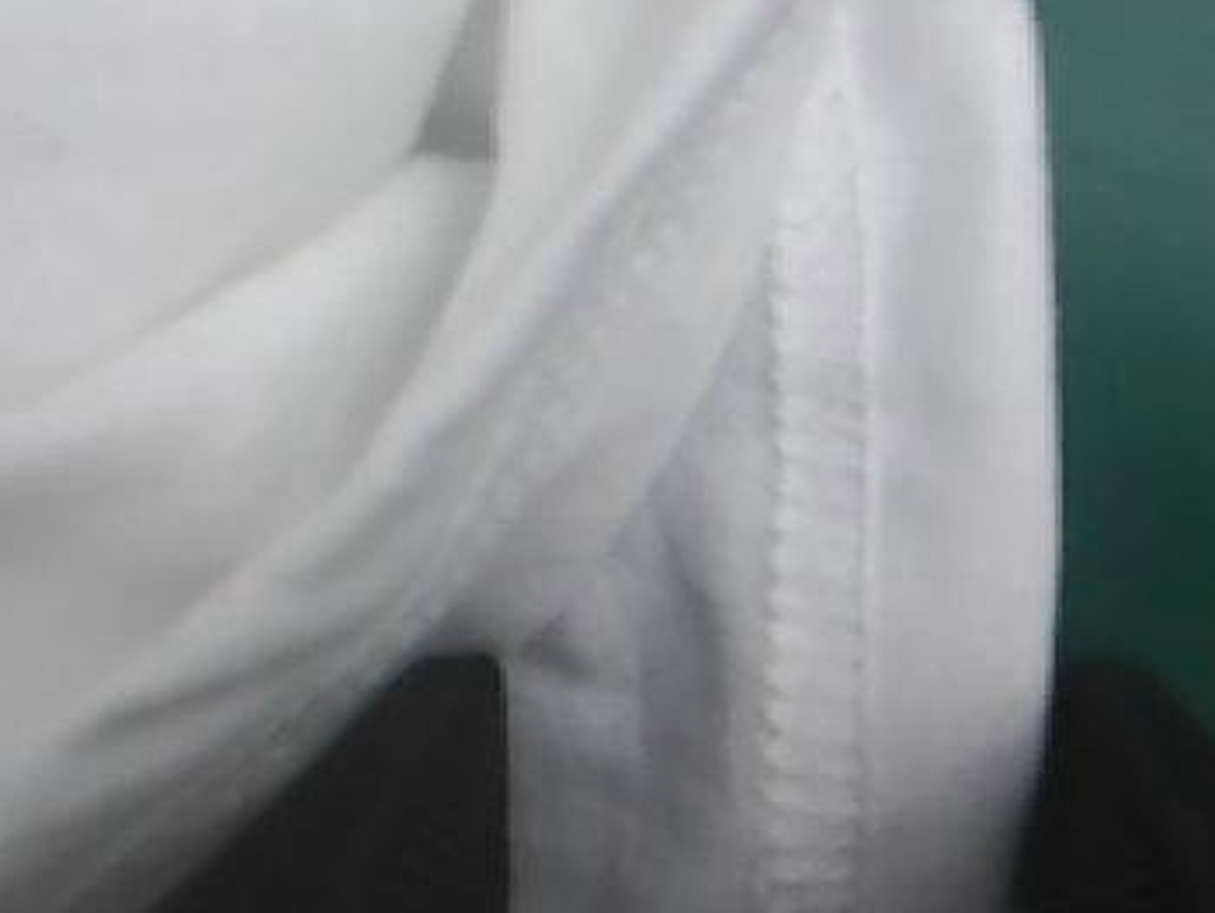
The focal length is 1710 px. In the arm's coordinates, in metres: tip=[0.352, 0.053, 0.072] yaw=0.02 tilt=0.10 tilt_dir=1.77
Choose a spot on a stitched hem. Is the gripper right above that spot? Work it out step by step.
Stitched hem: pixel (807, 588)
Going straight down, the gripper lands at: (779, 783)
Offset right in the picture ≈ 0.001 m
Offset up in the picture ≈ 0.019 m
Picture right, in the arm's axes = (cos(yaw), sin(yaw)) = (cos(0.02), sin(0.02)) = (1.000, 0.020)
Picture up, in the arm's axes = (-sin(yaw), cos(yaw)) = (-0.020, 1.000)
Move = offset right · picture right + offset up · picture up = 0.001 · (1.000, 0.020) + 0.019 · (-0.020, 1.000) = (0.001, 0.019) m
Target = tip + move = (0.352, 0.053) + (0.001, 0.019) = (0.353, 0.072) m
Distance to move = √(0.001² + 0.019²) = 0.019 m
Lined up (within 0.02 m)? 0.019 < 0.02, so yes
